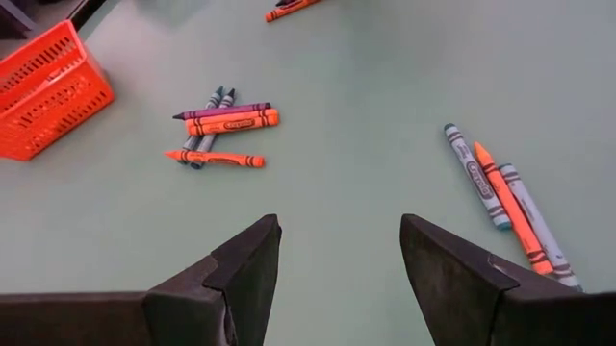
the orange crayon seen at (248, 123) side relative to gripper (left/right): left
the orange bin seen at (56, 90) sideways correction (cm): left: 27.6
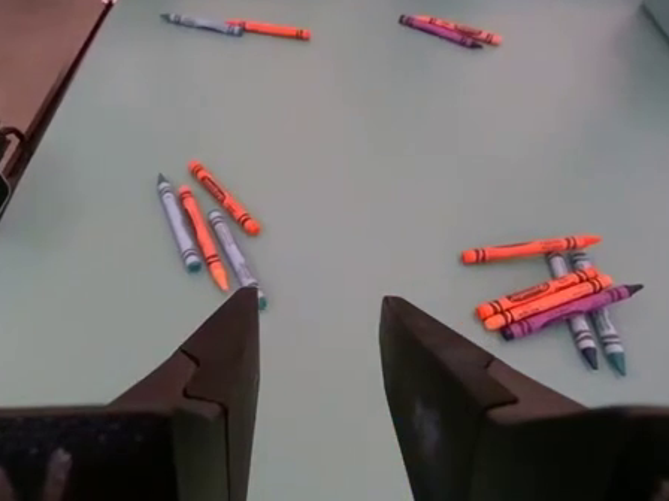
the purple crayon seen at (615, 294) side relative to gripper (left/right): right
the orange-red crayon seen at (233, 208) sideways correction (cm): left: 4.3
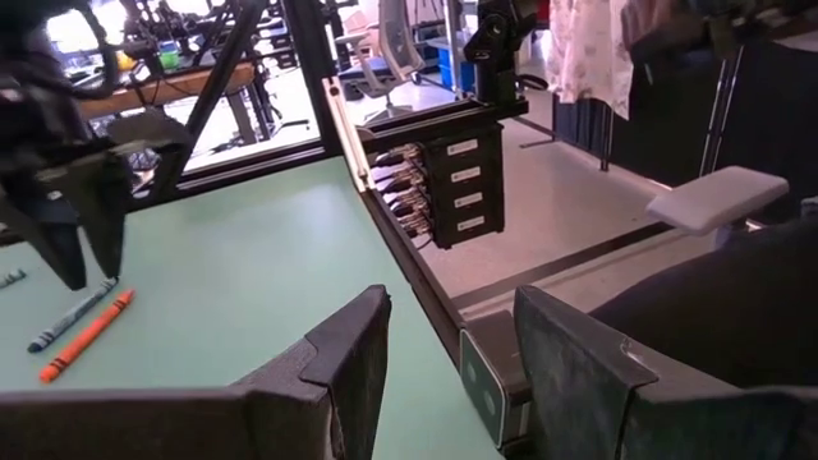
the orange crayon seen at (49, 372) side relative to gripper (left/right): left
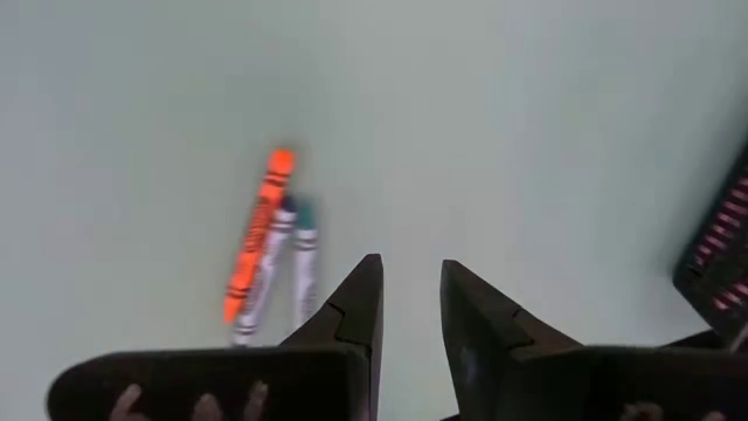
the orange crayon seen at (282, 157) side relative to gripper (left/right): left
